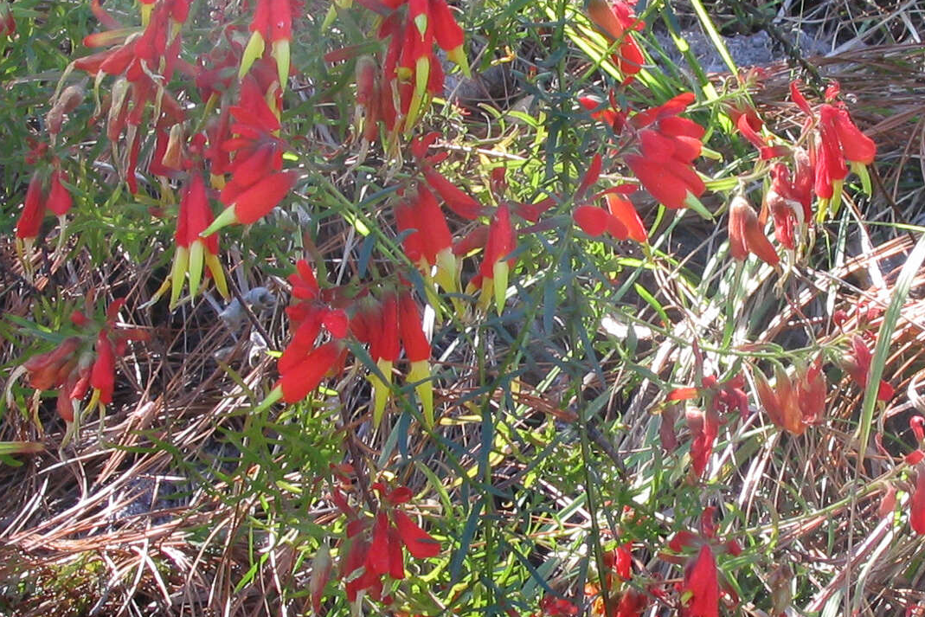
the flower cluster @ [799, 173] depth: 0.737 metres.
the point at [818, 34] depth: 1.223 metres.
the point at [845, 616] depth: 0.836 metres.
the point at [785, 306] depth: 0.990 metres.
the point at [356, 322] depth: 0.661 metres.
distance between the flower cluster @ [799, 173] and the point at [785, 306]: 0.264 metres.
